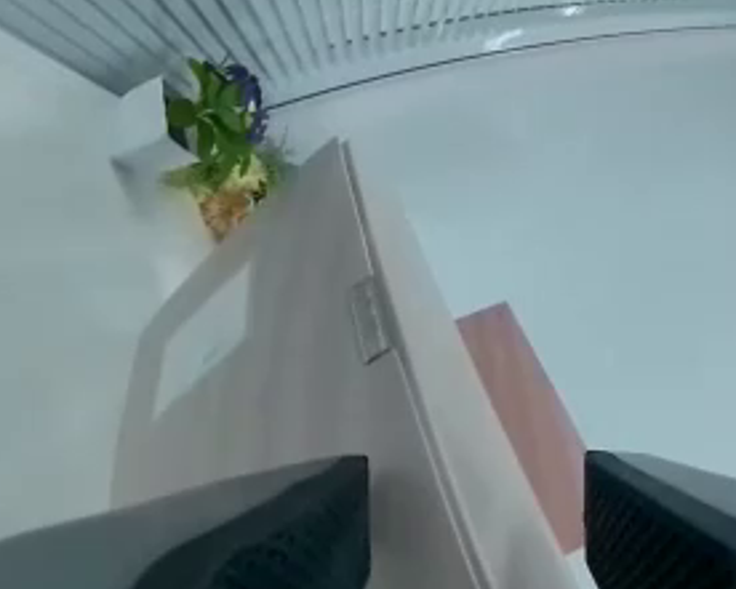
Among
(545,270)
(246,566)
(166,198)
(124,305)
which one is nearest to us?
(246,566)

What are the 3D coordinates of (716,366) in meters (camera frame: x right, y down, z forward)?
(1.024, 0.251, 0.911)

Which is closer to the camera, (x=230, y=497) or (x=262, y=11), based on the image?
(x=230, y=497)

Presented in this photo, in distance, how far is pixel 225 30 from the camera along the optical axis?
399 millimetres

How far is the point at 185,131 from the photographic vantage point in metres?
0.356

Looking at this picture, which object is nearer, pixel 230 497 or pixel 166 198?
pixel 230 497

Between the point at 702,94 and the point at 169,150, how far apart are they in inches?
49.59

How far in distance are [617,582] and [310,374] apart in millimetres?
104

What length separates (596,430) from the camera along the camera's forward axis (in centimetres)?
94.2

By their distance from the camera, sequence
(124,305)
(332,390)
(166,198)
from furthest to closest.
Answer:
(166,198) > (124,305) > (332,390)

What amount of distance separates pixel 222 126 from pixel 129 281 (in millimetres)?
157

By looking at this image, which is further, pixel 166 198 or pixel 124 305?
pixel 166 198

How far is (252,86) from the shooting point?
36.5 cm

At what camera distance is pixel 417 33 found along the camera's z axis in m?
0.529

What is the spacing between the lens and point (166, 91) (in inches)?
13.81

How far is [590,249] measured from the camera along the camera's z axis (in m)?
0.865

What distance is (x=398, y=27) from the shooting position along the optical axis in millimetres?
508

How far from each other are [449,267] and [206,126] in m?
0.627

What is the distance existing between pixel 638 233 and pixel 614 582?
1.028 meters

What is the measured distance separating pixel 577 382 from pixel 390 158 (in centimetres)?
71.8

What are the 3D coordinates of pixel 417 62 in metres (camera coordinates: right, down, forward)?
(0.059, -0.348, 0.549)

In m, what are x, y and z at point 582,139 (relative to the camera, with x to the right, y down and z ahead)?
(0.500, -0.376, 0.822)

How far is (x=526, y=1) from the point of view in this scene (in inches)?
18.74
